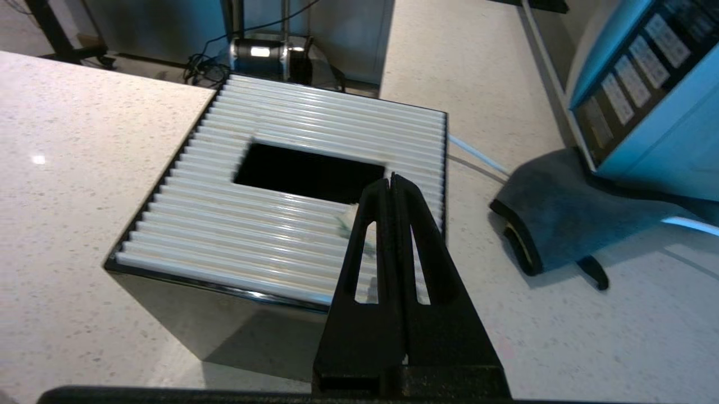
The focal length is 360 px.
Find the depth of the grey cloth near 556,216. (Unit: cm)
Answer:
32.6
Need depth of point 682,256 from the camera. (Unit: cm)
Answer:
36.0
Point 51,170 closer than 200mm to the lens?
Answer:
no
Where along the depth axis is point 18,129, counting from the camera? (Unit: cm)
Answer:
35.0
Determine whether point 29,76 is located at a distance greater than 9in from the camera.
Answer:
yes
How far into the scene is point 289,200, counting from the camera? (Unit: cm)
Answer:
16.3
